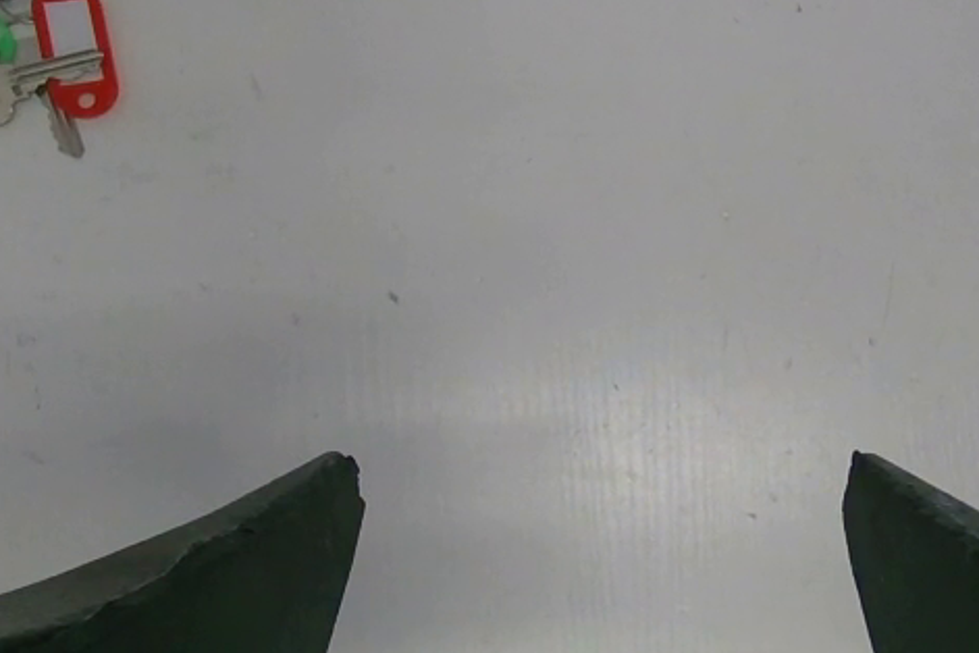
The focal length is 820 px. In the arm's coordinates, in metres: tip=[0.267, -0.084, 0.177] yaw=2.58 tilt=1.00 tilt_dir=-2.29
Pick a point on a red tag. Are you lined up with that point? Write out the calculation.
Red tag: pixel (65, 7)
Where the gripper would land, going straight down: (504, 461)
Gap right in the picture: about -0.157 m
Gap up in the picture: about 0.154 m
Picture right, in the arm's axes = (cos(yaw), sin(yaw)) = (cos(2.58), sin(2.58)) = (-0.846, 0.533)
Picture up, in the arm's axes = (-sin(yaw), cos(yaw)) = (-0.533, -0.846)
Move = gap right * picture right + gap up * picture up = -0.157 * (-0.846, 0.533) + 0.154 * (-0.533, -0.846) = (0.051, -0.214) m
Target = tip + move = (0.267, -0.084) + (0.051, -0.214) = (0.318, -0.298) m
Distance to move = sqrt(0.051^2 + (-0.214)^2) = 0.220 m
Lined up (within 0.02 m)? 0.220 >= 0.02, so no
